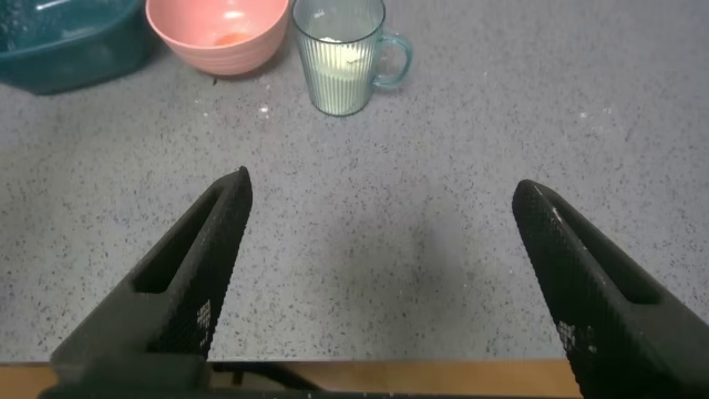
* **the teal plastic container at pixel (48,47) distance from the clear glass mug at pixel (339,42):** 27 centimetres
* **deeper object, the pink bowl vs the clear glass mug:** the pink bowl
